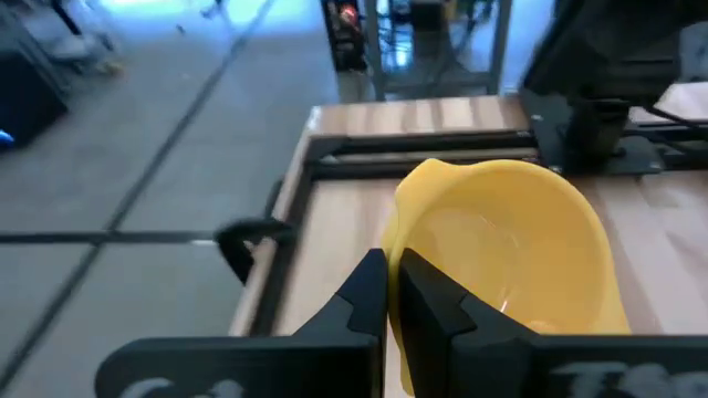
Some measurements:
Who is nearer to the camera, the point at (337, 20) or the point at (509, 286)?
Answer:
the point at (509, 286)
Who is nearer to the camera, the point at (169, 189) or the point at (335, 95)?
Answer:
the point at (169, 189)
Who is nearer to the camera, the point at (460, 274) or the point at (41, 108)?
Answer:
the point at (460, 274)
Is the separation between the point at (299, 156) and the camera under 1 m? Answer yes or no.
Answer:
yes
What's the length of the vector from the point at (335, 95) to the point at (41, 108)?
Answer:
2.12 m
